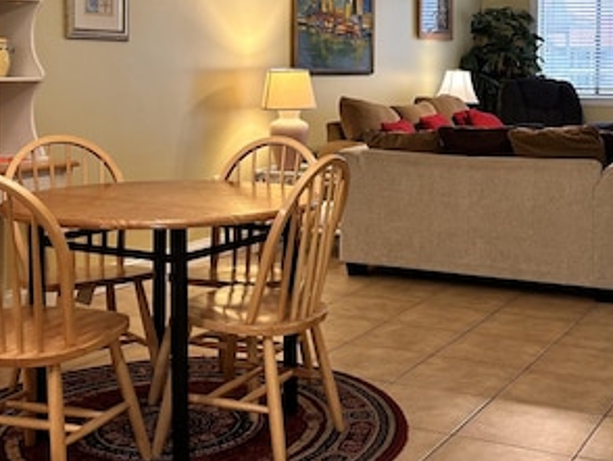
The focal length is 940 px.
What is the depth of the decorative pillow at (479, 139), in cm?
496.9
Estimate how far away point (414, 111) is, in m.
7.55
